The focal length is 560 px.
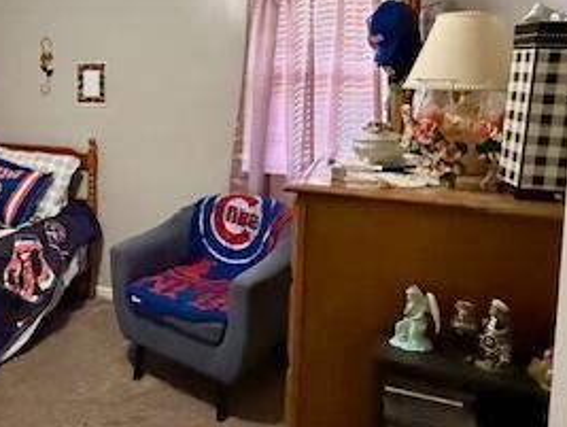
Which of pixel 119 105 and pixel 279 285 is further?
pixel 119 105

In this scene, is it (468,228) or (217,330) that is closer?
(468,228)

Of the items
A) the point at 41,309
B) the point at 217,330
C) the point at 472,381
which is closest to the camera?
the point at 472,381

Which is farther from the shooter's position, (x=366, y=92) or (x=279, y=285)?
(x=366, y=92)

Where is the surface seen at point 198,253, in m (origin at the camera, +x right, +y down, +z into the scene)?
(-0.49, 0.21, 3.07)

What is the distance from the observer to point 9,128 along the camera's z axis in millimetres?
3445

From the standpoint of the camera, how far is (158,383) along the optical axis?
106 inches

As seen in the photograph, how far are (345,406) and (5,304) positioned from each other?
180cm

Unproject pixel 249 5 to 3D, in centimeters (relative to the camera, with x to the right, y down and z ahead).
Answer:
(-19, -115, 299)

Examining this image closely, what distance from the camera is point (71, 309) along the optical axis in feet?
11.0

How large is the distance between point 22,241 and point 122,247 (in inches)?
23.5

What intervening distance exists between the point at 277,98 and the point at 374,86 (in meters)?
0.50

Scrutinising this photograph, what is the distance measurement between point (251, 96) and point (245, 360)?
139 centimetres

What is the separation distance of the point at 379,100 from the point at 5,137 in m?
2.40

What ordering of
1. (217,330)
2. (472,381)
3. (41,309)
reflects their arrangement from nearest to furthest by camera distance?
1. (472,381)
2. (217,330)
3. (41,309)

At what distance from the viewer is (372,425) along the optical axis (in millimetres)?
1411

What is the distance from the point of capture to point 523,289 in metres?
1.31

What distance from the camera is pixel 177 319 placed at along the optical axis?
2.45 m

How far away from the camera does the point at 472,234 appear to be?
1.30 metres

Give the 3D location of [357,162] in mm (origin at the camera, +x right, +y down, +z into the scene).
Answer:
(190, -158, 1700)

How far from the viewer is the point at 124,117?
130 inches

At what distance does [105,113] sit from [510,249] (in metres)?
2.62

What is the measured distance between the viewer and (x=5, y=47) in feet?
10.9
